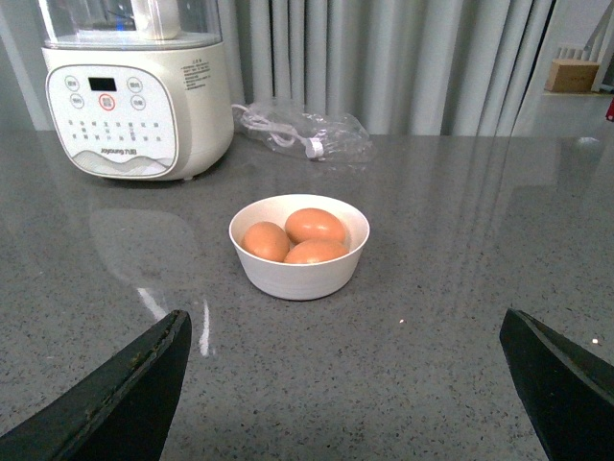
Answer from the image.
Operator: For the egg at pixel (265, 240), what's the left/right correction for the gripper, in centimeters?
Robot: Left by 4.4 cm
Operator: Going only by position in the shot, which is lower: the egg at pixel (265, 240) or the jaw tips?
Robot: The jaw tips
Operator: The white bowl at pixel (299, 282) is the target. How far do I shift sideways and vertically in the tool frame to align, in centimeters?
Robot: Left by 1.5 cm, down by 10.8 cm
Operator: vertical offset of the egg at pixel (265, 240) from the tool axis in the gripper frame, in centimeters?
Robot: Down by 9.2 cm
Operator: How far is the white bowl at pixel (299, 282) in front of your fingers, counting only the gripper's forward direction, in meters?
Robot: 0.159 m
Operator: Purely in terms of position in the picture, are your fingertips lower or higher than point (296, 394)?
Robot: Higher
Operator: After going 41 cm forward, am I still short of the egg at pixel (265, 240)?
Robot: No
